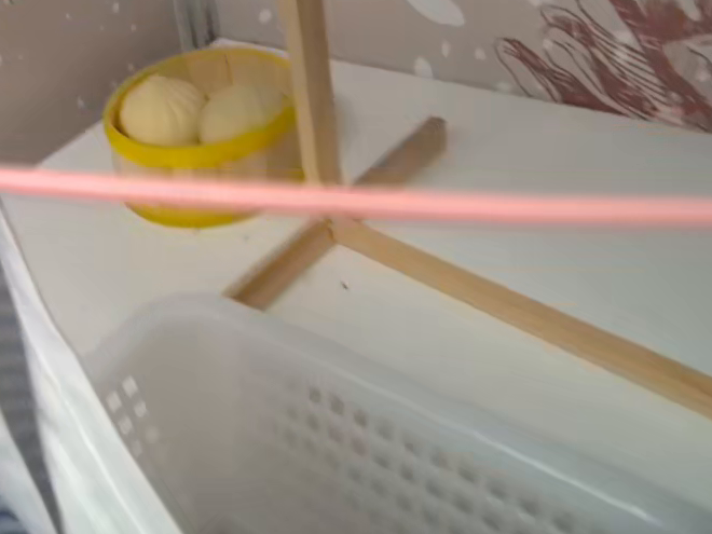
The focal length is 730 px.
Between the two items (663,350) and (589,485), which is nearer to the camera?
(589,485)

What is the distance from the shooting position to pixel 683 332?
19.06 inches

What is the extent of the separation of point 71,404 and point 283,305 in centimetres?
36.5

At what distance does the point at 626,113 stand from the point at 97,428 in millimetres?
625

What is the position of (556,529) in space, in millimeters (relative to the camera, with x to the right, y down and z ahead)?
(60, 81, 294)

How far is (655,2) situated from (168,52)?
1.543 feet

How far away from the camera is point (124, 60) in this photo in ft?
2.554

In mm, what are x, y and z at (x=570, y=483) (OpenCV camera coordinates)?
(63, 65, 287)

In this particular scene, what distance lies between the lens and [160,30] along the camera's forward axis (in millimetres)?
811

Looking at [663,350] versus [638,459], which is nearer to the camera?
[638,459]

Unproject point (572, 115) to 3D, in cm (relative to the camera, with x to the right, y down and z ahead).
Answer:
(15.4, -11.3, 64.8)

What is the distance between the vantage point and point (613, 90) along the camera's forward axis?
0.684 meters

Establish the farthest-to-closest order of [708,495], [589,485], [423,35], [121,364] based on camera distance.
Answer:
1. [423,35]
2. [708,495]
3. [121,364]
4. [589,485]

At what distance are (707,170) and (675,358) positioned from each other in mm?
173

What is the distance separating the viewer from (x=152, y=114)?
0.571 m

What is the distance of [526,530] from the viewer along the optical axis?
0.983 ft

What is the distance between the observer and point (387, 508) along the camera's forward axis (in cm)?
33.1

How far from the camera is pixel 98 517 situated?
0.442 feet

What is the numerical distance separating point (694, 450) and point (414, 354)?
0.422 ft

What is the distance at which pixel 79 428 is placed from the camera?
13.1 cm

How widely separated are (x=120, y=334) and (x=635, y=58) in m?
0.495

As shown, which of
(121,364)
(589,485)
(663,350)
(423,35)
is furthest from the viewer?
(423,35)
